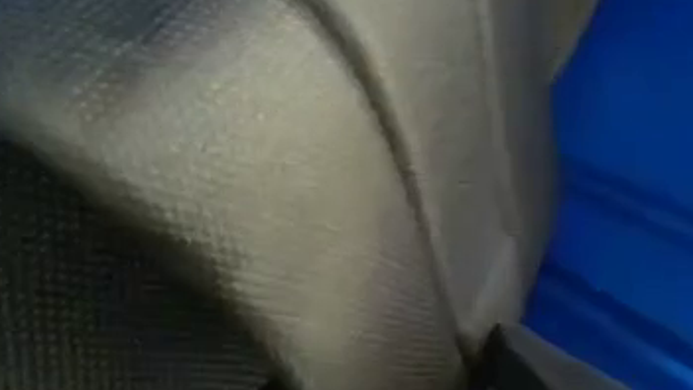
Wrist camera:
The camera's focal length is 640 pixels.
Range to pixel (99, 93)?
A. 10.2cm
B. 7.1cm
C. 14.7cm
B

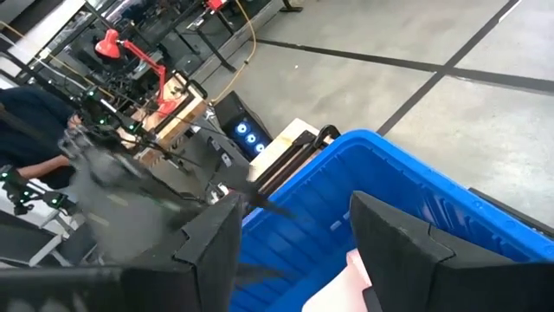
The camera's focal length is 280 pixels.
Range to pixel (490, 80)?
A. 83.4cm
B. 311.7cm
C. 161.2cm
C

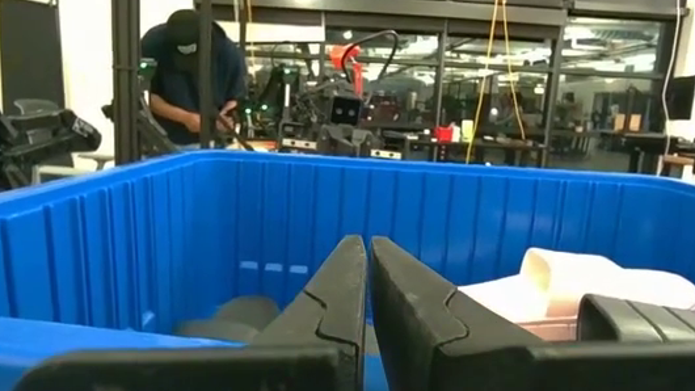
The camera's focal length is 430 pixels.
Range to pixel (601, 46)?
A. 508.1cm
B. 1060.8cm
A

